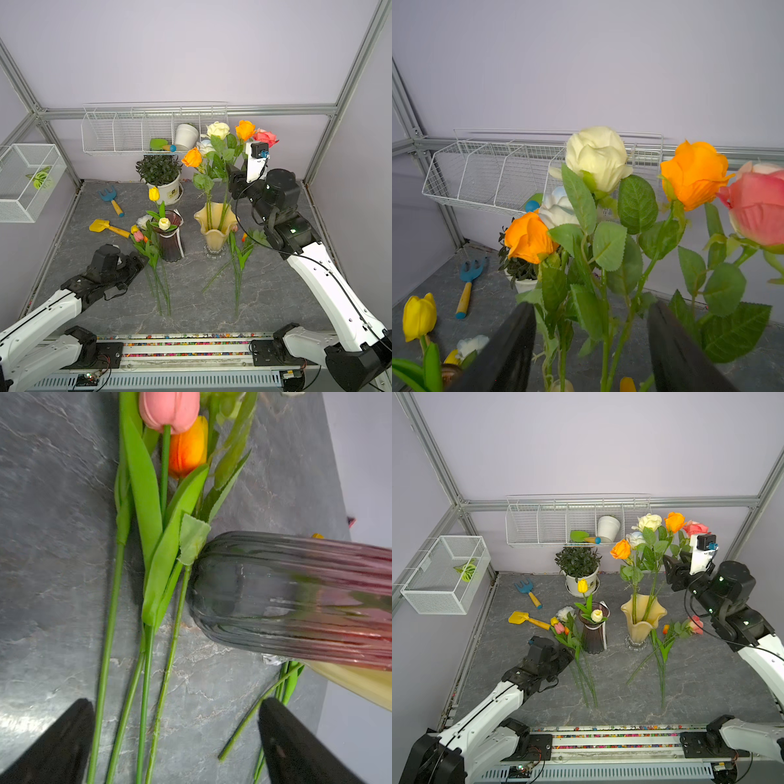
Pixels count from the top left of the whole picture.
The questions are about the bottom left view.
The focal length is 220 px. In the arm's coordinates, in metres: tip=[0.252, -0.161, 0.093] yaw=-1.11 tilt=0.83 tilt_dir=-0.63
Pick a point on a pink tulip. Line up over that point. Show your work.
Pink tulip: pixel (168, 408)
Spot straight below the gripper: (93, 653)
Error right in the image ≈ 0.031 m
Error up in the image ≈ 0.140 m
Image right, in the arm's axes = (cos(yaw), sin(yaw)) = (cos(-1.11), sin(-1.11)) = (0.445, -0.896)
Image up, in the arm's axes = (-sin(yaw), cos(yaw)) = (0.896, 0.445)
Move = error right · image right + error up · image up = 0.031 · (0.445, -0.896) + 0.140 · (0.896, 0.445) = (0.139, 0.035) m
Target = tip + move = (0.252, -0.161) + (0.139, 0.035) = (0.391, -0.126) m
Distance to move = √(0.139² + 0.035²) = 0.143 m
Lined up before moving (within 0.02 m)? 0.143 ≥ 0.02, so no
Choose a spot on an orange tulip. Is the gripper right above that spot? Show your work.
Orange tulip: pixel (187, 446)
Spot straight below the gripper: (93, 653)
Error right in the image ≈ 0.056 m
Error up in the image ≈ 0.132 m
Image right, in the arm's axes = (cos(yaw), sin(yaw)) = (cos(-1.11), sin(-1.11)) = (0.445, -0.896)
Image up, in the arm's axes = (-sin(yaw), cos(yaw)) = (0.896, 0.445)
Move = error right · image right + error up · image up = 0.056 · (0.445, -0.896) + 0.132 · (0.896, 0.445) = (0.143, 0.009) m
Target = tip + move = (0.252, -0.161) + (0.143, 0.009) = (0.395, -0.152) m
Distance to move = √(0.143² + 0.009²) = 0.143 m
Lined up (within 0.02 m)? 0.143 ≥ 0.02, so no
